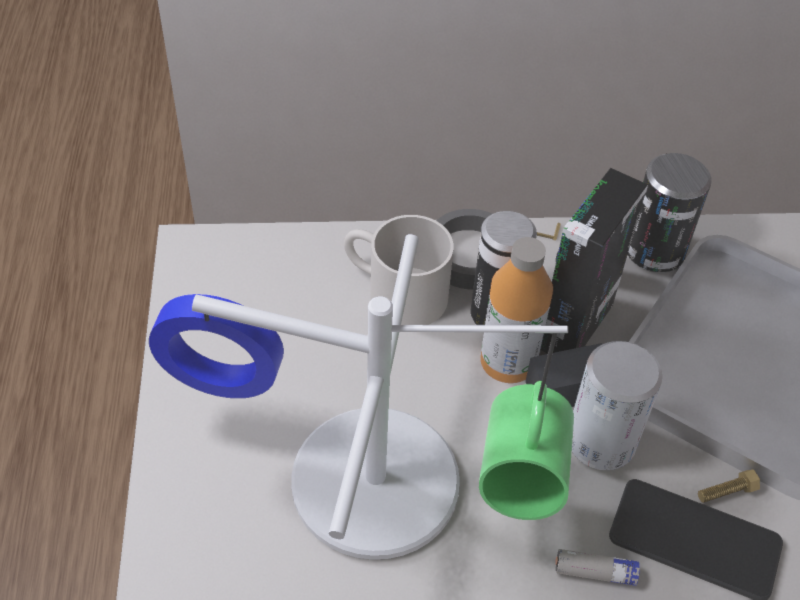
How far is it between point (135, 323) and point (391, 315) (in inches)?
53.10

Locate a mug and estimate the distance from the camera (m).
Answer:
(428, 257), 1.150 m

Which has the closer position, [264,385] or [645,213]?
[264,385]

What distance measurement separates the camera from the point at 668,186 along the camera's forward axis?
1094mm

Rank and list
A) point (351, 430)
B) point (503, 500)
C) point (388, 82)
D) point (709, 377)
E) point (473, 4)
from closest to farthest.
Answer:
point (503, 500), point (351, 430), point (709, 377), point (473, 4), point (388, 82)

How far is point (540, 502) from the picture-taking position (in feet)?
2.97

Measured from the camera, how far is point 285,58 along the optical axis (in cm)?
137.5

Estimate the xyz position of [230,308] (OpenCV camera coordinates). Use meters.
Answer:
(-0.131, 0.007, 0.840)

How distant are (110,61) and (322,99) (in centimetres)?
128.6

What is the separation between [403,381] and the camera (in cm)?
108.2

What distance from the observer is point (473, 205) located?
5.255ft

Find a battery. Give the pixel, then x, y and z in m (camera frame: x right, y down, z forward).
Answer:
(597, 567), at (0.171, 0.231, 0.941)

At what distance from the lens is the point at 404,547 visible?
37.57 inches

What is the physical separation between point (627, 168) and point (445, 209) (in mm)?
268

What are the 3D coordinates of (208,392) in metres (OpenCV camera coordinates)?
(-0.166, 0.080, 0.943)

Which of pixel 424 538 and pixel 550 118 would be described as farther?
pixel 550 118

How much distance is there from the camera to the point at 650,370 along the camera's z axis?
0.95 m

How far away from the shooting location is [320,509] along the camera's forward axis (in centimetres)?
97.4

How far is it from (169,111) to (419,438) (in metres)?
1.61
